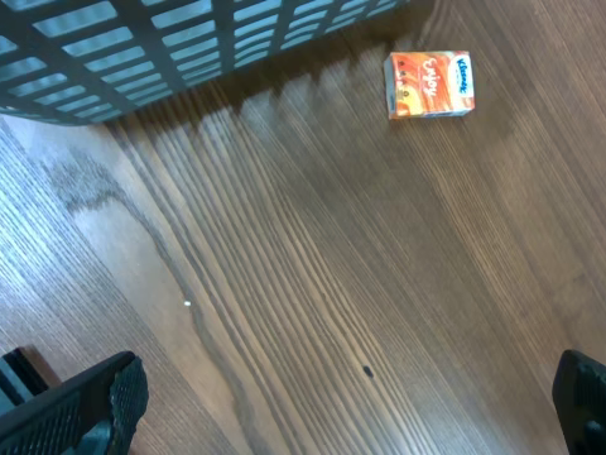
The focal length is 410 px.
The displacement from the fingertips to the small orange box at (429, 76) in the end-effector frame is 6.7 centimetres right, 3.5 centimetres up and 29.7 centimetres forward.
